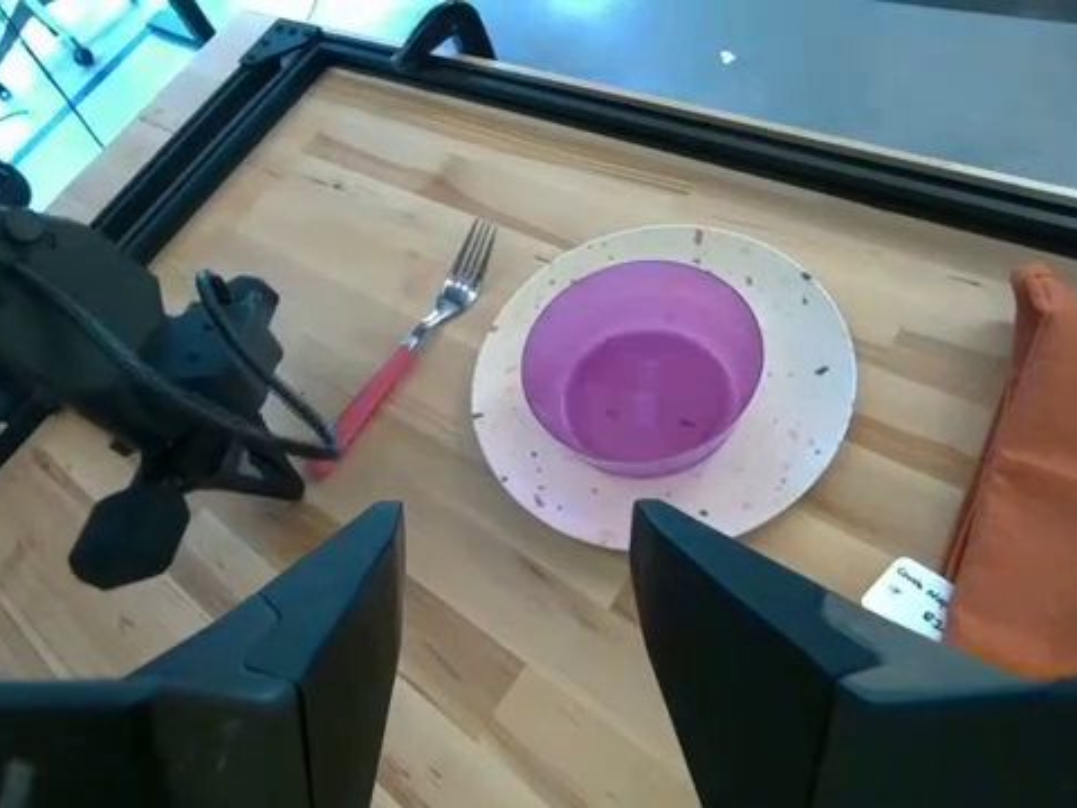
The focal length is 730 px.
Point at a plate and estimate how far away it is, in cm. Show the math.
Pixel: (781, 450)
Edge pixels: (472, 406), (855, 361)
Size in the image = √((855 − 472)² + (406 − 361)²) = 386 px
True size ≈ 21.0 cm
Distance from the camera = focal length × true size / size in the image = 730 × 21.0 / 386 = 39.7 cm
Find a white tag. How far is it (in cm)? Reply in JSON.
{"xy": [905, 595], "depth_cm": 31.6}
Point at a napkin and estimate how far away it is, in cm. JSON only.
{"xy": [1073, 470], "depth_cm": 31.4}
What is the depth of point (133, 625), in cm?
46.3
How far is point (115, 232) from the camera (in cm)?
66.8
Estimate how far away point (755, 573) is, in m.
0.08
